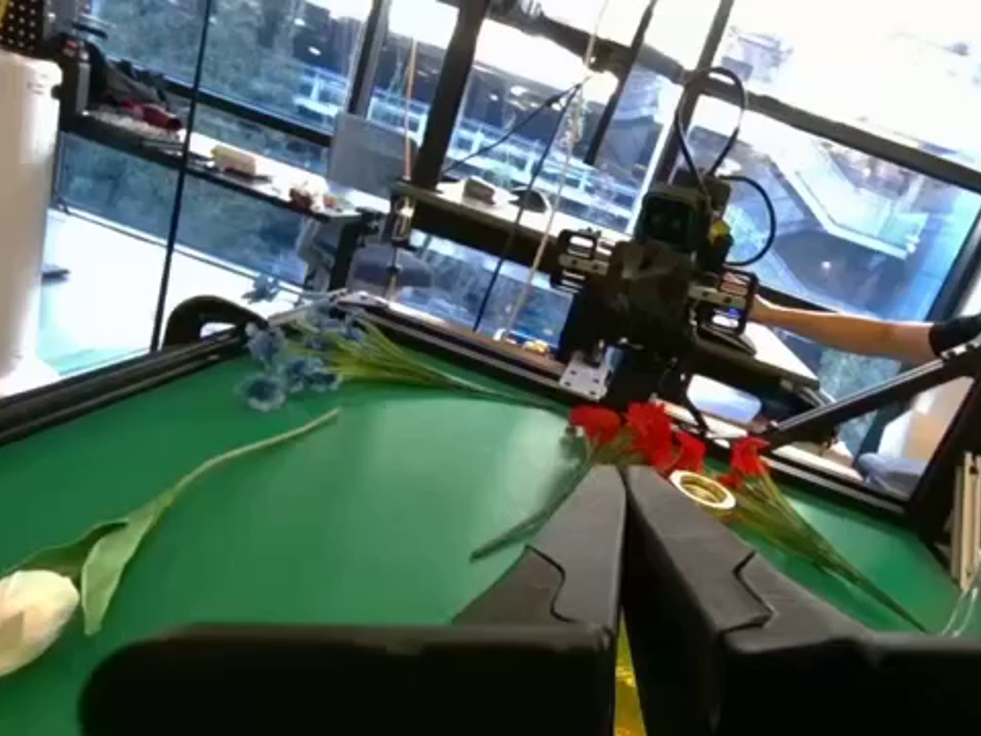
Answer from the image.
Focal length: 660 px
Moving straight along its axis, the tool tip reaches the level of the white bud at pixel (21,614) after 10 cm.
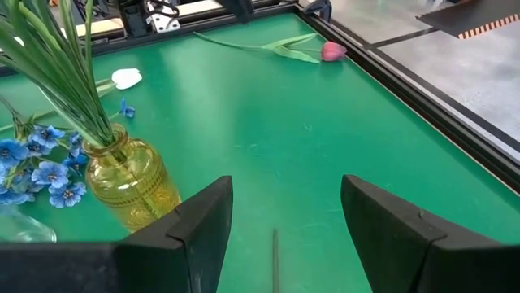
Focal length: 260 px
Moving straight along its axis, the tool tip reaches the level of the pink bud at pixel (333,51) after 41 cm.
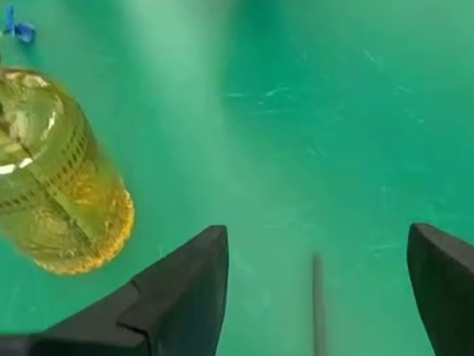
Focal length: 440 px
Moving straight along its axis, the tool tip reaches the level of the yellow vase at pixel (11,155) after 6 cm.
